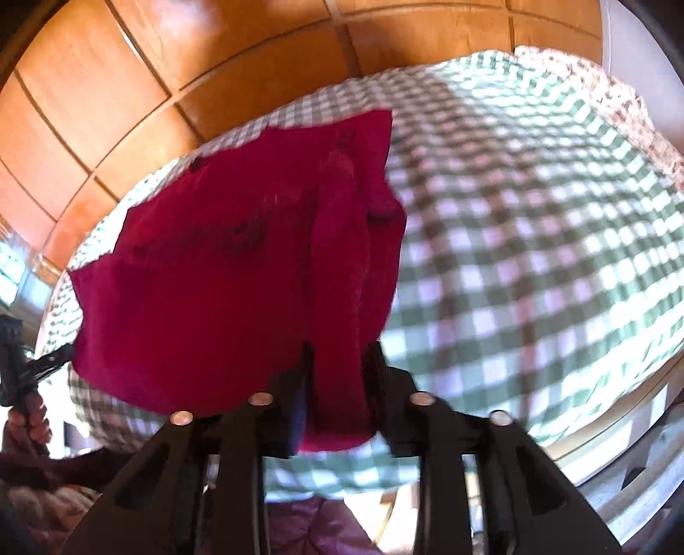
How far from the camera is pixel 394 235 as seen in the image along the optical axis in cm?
17.7

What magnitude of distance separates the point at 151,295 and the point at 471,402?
0.839 feet

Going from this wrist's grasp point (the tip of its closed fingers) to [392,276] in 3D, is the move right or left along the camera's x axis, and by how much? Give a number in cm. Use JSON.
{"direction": "right", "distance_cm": 3.3}

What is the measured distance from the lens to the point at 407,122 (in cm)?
26.2

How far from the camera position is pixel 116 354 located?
0.548ft

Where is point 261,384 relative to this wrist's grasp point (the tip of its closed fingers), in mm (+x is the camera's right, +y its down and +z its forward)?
(-44, 19, 9)

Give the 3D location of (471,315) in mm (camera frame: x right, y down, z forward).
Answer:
(80, 18, 143)

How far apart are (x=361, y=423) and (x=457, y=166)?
0.715ft

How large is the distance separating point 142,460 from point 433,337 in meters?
0.15

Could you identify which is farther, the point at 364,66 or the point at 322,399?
the point at 364,66

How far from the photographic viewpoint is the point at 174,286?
193 millimetres

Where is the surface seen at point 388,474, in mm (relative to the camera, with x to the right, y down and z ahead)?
(33, 122, 136)

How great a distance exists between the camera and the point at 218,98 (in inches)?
16.96

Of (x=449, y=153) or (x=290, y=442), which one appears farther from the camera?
(x=449, y=153)

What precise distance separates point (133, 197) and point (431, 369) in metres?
0.73

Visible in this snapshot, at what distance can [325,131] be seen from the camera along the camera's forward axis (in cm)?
24.7

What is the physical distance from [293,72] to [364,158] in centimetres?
40.3

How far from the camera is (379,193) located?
0.19 meters

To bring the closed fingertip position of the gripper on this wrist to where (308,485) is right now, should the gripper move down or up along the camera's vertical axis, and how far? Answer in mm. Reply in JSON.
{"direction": "down", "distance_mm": 102}

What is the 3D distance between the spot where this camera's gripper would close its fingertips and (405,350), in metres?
0.04

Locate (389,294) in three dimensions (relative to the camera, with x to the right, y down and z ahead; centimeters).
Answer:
(3.1, 0.5, 15.8)

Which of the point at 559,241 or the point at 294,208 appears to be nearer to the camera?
the point at 559,241

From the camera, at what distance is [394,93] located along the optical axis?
1.010 ft

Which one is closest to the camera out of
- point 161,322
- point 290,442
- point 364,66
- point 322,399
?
point 290,442

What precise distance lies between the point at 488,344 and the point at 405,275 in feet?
0.23

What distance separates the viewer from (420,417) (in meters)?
0.07

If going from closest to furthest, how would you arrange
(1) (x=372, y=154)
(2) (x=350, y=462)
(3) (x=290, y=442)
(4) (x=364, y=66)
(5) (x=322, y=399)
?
(3) (x=290, y=442) < (5) (x=322, y=399) < (2) (x=350, y=462) < (1) (x=372, y=154) < (4) (x=364, y=66)
